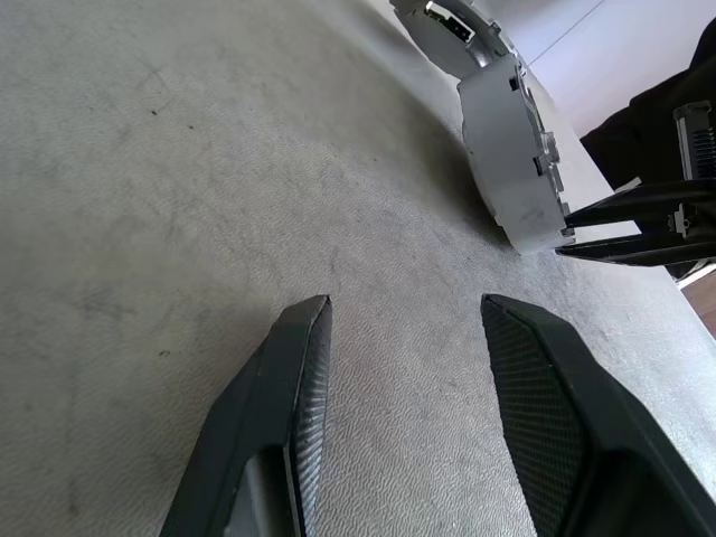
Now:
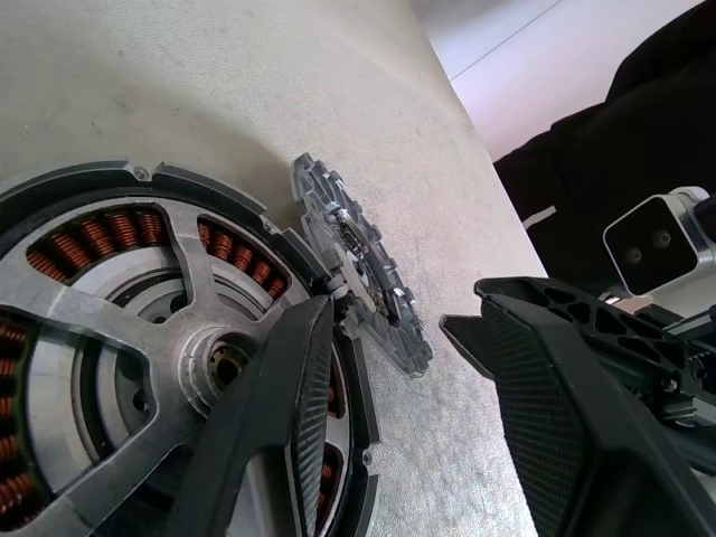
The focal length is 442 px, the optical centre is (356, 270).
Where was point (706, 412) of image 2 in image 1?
out of view
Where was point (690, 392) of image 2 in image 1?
out of view
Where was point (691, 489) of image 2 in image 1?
on the gripper
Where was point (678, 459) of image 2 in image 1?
on the gripper
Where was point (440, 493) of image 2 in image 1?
hidden
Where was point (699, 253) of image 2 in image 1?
out of view
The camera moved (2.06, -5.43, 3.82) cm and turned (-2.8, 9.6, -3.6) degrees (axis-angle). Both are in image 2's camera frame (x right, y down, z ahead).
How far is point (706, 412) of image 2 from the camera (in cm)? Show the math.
In image 1: out of view, so can't triangulate
Depth ≈ 14.2 cm
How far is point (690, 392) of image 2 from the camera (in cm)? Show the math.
In image 1: out of view, so can't triangulate
Depth ≈ 14.0 cm
